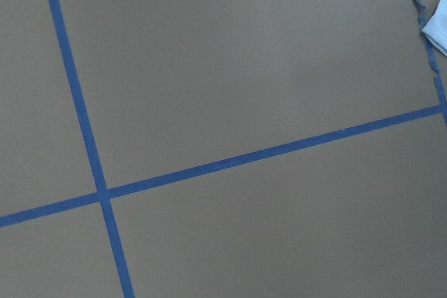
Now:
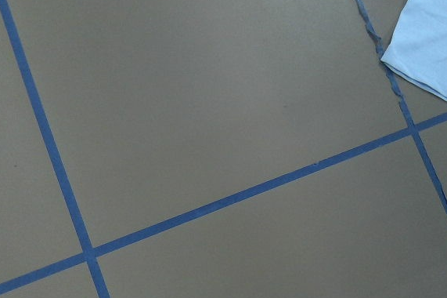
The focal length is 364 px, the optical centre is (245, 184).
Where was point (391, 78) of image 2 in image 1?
[430, 51]
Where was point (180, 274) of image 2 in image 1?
[192, 225]
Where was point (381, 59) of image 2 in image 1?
[422, 30]
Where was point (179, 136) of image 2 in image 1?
[205, 85]
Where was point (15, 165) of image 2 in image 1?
[34, 95]
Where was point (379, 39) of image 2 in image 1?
[423, 8]
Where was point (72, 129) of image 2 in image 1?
[96, 64]
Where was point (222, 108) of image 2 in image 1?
[252, 61]
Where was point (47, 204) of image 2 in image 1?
[64, 139]
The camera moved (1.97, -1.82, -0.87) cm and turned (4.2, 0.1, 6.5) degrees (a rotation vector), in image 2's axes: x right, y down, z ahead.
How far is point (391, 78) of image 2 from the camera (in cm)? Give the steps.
Same point in image 1: (430, 51)
Lens distortion: small
With the camera's turn undone = (430, 51) rotated by (-4.2, -0.1, -6.5) degrees = (410, 61)
Shift in x = 410 - 391 = 19 px
Pixels from centre = 410 - 245 = 165 px
Depth = (focal length * move right - pixels from centre * move ahead) / shift = (364 * 1.97 - 165 * (-0.87)) / 19 = (717.08 - (-143.55)) / 19 = 860.63 / 19 = 45.3 cm
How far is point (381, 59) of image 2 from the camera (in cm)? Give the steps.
Same point in image 1: (422, 30)
Lens distortion: small
With the camera's turn undone = (422, 30) rotated by (-4.2, -0.1, -6.5) degrees = (400, 42)
Shift in x = 400 - 381 = 19 px
Pixels from centre = 400 - 245 = 155 px
Depth = (focal length * move right - pixels from centre * move ahead) / shift = (364 * 1.97 - 155 * (-0.87)) / 19 = (717.08 - (-134.85)) / 19 = 851.93 / 19 = 44.8 cm
